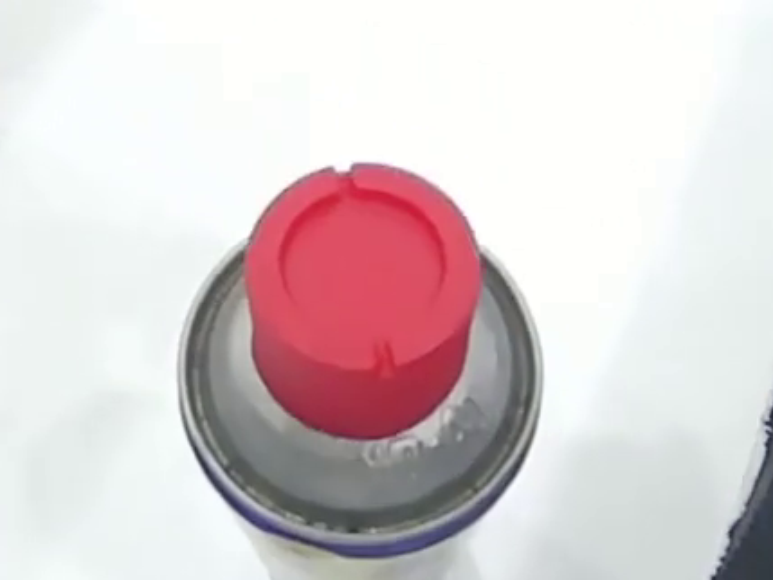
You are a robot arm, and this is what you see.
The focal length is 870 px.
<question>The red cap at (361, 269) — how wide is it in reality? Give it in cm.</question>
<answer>It's about 2.9 cm across.</answer>
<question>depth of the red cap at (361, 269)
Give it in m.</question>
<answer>Depth: 0.112 m.</answer>
